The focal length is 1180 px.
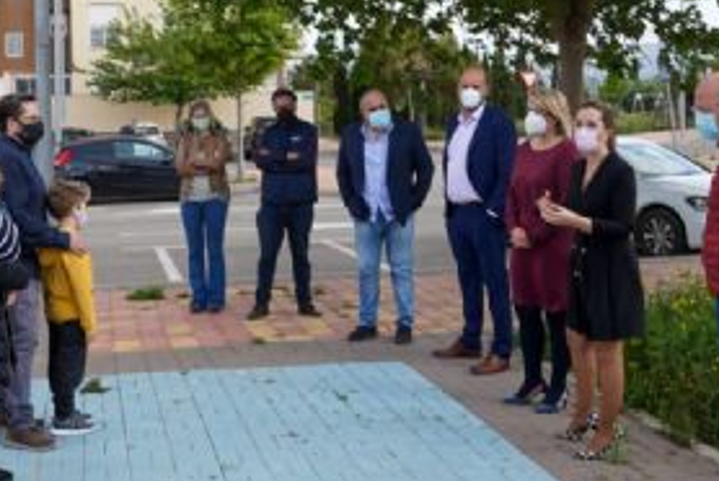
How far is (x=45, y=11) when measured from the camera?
1536 cm

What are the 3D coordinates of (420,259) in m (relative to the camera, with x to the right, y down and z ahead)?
(0.71, 0.22, 14.49)

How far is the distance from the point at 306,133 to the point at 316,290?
222 centimetres

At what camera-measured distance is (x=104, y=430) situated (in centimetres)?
675

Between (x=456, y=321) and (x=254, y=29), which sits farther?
(x=254, y=29)

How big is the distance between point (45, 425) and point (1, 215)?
2.90m

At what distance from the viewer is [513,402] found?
24.0ft

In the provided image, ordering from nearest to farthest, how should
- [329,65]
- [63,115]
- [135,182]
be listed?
[329,65], [135,182], [63,115]

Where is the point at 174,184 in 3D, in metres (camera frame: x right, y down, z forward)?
(-3.97, -1.19, 25.15)

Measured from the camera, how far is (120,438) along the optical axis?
658 centimetres

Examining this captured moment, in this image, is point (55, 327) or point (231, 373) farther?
point (231, 373)

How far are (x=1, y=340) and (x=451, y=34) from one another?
796cm

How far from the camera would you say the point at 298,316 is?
10427 millimetres

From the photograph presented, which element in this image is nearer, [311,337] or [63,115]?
[311,337]

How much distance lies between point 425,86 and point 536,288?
28570 mm

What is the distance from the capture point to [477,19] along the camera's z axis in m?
12.4

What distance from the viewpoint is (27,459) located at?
6152mm

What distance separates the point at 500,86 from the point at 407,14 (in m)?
2.42

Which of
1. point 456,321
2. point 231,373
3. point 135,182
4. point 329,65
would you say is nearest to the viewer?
point 231,373

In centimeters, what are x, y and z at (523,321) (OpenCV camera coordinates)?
(97, 48, 733)

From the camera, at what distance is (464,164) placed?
27.4 feet

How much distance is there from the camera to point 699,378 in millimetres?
6874

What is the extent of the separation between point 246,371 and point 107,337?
189 cm
